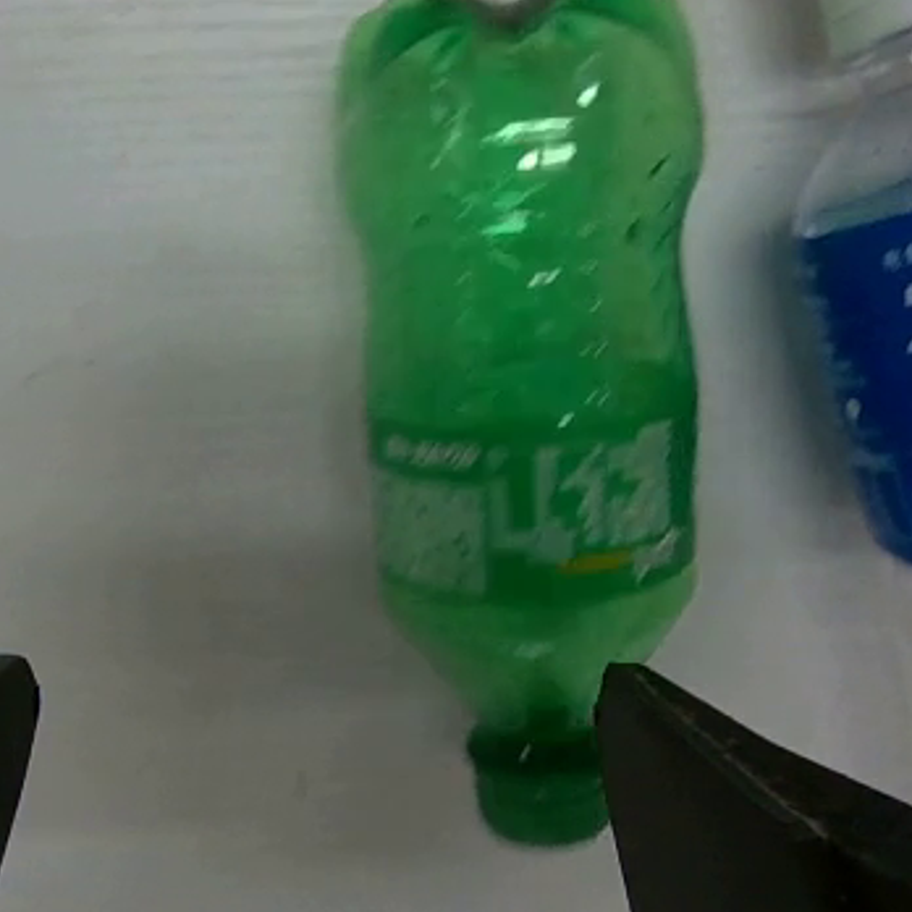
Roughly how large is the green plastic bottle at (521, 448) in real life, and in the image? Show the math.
Actual span ~ 15.4 cm
Opposite edges: (521, 1), (521, 839)
Apparent span = 839 - 1 = 838 px
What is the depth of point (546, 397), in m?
0.17
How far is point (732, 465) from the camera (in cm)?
22.6
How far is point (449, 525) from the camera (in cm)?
18.2
